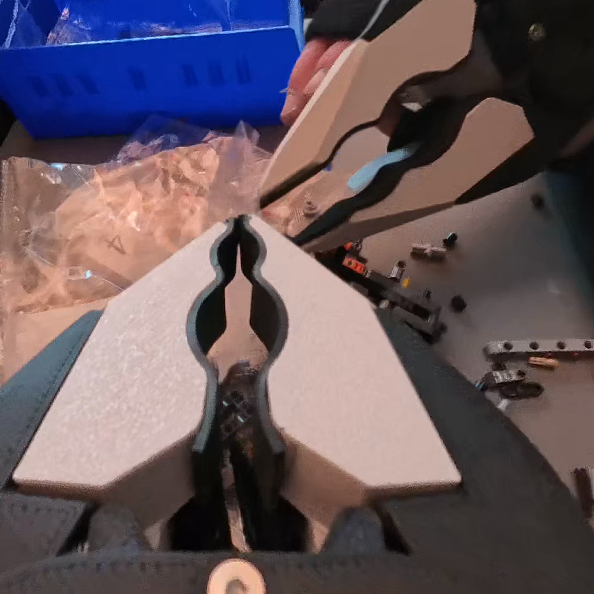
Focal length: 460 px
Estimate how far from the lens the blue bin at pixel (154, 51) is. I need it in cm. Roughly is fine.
I'd estimate 36 centimeters.
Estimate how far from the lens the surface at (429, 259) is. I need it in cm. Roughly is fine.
I'd estimate 36 centimeters.
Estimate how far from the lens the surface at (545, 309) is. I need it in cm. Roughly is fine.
I'd estimate 34 centimeters.
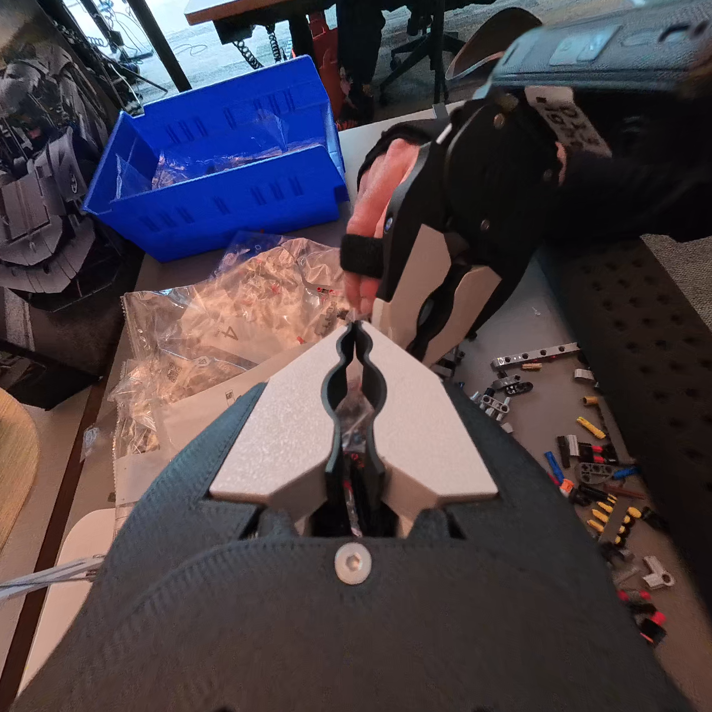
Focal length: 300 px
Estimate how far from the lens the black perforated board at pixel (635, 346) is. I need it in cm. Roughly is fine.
I'd estimate 25 centimeters.
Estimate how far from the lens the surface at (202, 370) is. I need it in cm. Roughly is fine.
I'd estimate 30 centimeters.
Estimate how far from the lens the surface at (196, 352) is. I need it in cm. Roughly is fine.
I'd estimate 31 centimeters.
